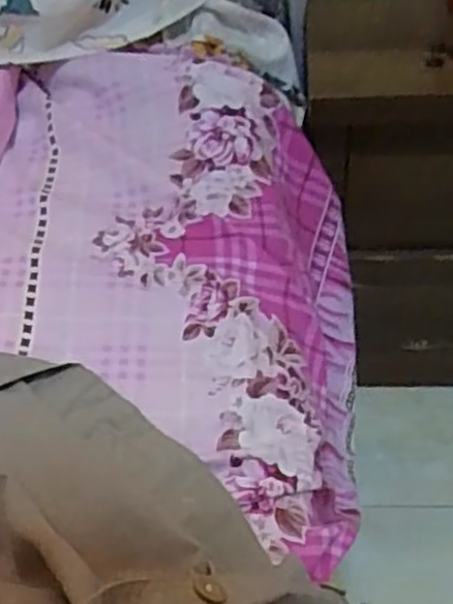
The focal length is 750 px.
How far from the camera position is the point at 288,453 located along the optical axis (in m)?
0.482

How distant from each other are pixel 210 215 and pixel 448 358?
0.502 metres

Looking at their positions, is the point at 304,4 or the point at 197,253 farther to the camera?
the point at 304,4

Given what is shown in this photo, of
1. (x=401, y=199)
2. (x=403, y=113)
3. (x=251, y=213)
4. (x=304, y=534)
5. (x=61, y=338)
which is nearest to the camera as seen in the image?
(x=304, y=534)

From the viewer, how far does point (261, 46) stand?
0.730m

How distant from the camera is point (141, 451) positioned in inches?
18.03

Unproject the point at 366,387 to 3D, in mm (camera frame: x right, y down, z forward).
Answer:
(192, 118, 1018)

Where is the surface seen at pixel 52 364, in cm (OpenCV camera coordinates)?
(-11.8, 4.3, 50.4)

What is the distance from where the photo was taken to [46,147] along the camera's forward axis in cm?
64.7

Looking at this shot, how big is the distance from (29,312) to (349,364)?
0.297 metres

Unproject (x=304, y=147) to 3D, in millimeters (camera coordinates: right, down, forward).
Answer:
(68, -135, 664)

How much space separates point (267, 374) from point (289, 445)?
52 millimetres

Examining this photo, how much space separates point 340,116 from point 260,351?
0.263 meters

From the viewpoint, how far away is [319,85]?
716 millimetres

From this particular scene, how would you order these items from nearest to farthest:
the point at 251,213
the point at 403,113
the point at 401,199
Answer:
the point at 251,213
the point at 403,113
the point at 401,199

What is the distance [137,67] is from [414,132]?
0.836 ft

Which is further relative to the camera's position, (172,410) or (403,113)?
(403,113)

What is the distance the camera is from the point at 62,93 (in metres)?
0.688

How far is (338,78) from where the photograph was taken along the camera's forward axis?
0.709 m

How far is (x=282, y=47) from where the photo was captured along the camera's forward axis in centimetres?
73.7

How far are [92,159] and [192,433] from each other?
26.6cm

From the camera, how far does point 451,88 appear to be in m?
0.679

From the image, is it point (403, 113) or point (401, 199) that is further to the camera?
point (401, 199)
